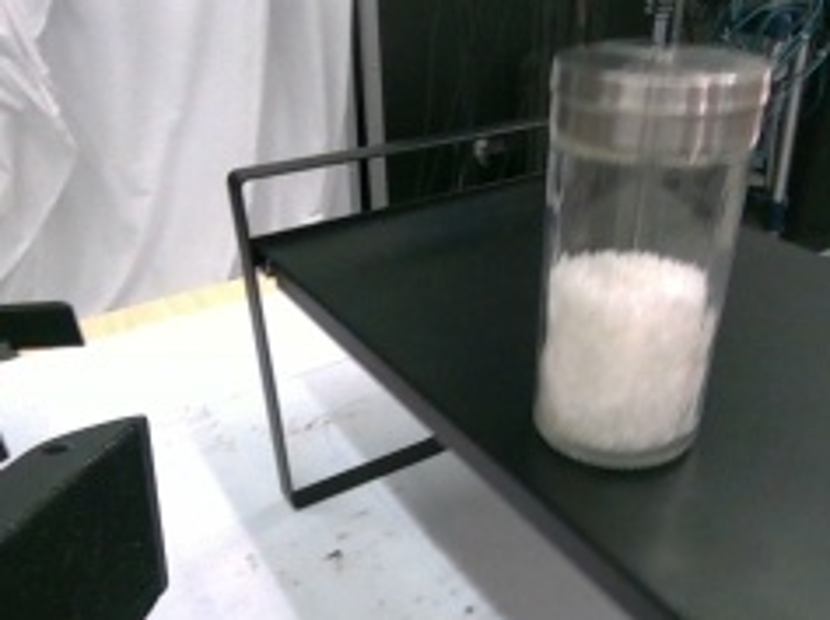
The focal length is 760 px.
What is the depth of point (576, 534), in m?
0.189
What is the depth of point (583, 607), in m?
0.358
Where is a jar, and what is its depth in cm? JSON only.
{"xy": [656, 106], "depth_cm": 15.6}
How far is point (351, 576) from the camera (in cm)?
37.4
